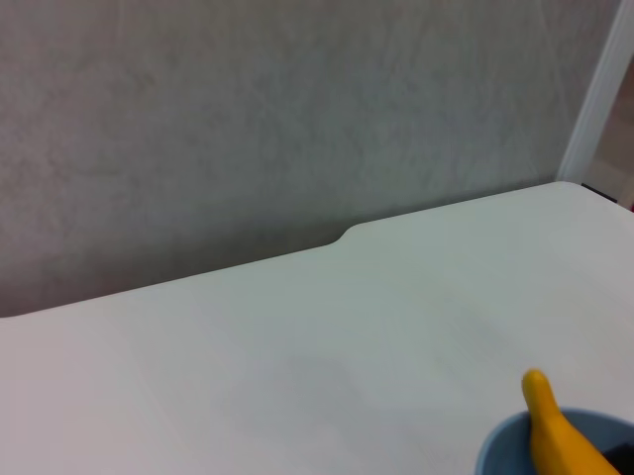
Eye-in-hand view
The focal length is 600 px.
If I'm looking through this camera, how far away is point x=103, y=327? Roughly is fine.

49 centimeters

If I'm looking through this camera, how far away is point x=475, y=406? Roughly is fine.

46 centimeters

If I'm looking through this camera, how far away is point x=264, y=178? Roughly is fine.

60 centimeters

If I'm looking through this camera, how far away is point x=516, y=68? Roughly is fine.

72 centimeters

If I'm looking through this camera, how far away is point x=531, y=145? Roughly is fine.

81 centimeters

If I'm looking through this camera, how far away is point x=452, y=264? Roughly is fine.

64 centimeters

